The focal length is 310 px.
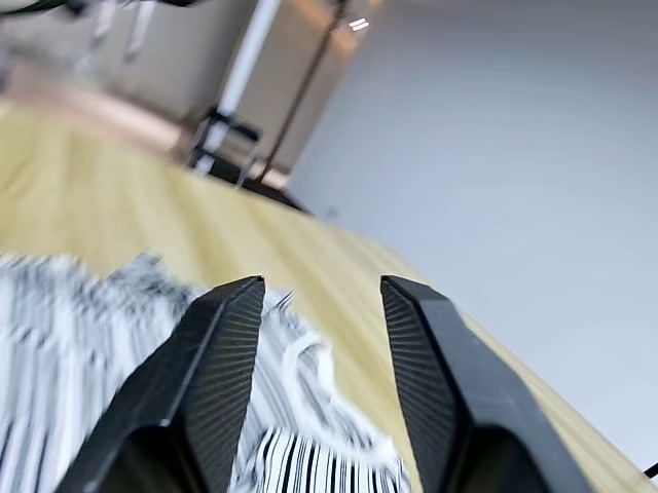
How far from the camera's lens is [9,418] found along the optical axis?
6.84 inches

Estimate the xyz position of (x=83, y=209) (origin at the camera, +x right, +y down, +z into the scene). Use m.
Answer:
(-0.318, -0.073, 0.407)

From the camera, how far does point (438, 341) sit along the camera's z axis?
6.3 cm

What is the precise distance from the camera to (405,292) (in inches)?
3.21

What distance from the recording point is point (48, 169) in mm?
446

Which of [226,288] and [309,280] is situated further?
[309,280]

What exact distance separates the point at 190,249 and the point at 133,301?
16.2 cm

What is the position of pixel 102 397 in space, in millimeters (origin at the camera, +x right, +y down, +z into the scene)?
(-151, 89, 209)

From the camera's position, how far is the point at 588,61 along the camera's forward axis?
128.3cm

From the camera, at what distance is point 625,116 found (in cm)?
118.9

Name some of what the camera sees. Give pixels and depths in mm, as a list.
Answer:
- T-shirt (103, 330): 255 mm

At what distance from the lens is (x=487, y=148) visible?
1.562 meters

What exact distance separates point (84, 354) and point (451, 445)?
0.267 meters

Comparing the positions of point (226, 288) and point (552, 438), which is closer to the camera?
point (552, 438)

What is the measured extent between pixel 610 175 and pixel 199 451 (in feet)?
5.483

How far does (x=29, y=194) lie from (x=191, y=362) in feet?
1.550

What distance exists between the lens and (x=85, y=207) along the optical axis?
410mm

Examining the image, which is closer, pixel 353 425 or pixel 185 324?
pixel 185 324
